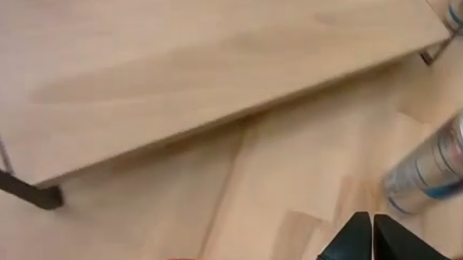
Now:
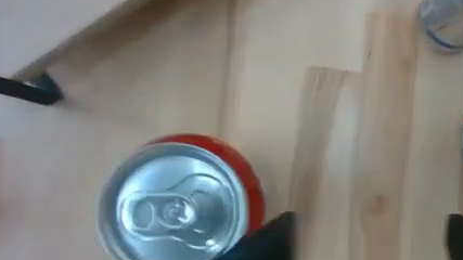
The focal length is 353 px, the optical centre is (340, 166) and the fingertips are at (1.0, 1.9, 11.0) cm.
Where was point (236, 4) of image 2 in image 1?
[240, 152]
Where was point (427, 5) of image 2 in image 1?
[390, 178]
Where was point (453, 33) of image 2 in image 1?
[408, 203]
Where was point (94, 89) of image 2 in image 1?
[96, 202]
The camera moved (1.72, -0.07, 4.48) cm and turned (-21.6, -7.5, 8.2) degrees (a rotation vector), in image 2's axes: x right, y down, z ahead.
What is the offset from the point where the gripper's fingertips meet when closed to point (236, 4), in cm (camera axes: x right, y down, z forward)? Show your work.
Same point in image 1: (240, 152)
Lens distortion: small
With the camera's turn undone = (240, 152) rotated by (21.6, 7.5, -8.2) degrees = (272, 25)
Parallax in x = 272 - 236 = 36 px
Pixels from centre = 272 - 340 = -68 px
Depth = (focal length * move right - pixels from centre * move ahead) / parallax = (353 * 1.72 - (-68) * 4.48) / 36 = (607.16 - (-304.64)) / 36 = 911.8 / 36 = 25.3 cm
Right of the camera = (x - centre x) * depth / focal length = (236 - 340) * 25.3 / 353 = -7.5 cm
Down from the camera = (y - centre y) * depth / focal length = (4 - 166) * 25.3 / 353 = -11.6 cm
Offset = (right, down, depth) - fingertips = (-7.5, -11.6, 25.3) - (1.0, 1.9, 11.0) = (-8.5, -13.5, 14.3) cm
Between the fingers? no
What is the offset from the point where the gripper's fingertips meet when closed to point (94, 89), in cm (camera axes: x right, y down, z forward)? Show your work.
Same point in image 1: (96, 202)
Lens distortion: small
With the camera's turn undone = (96, 202) rotated by (21.6, 7.5, -8.2) degrees = (154, 99)
Parallax in x = 154 - 94 = 60 px
Pixels from centre = 154 - 340 = -186 px
Depth = (focal length * move right - pixels from centre * move ahead) / parallax = (353 * 1.72 - (-186) * 4.48) / 60 = (607.16 - (-833.28)) / 60 = 1440.44 / 60 = 24.0 cm
Right of the camera ≈ -16.9 cm
Down from the camera ≈ -5.4 cm
Offset = (right, down, depth) - fingertips = (-16.9, -5.4, 24.0) - (1.0, 1.9, 11.0) = (-17.9, -7.3, 13.0) cm
Between the fingers? no
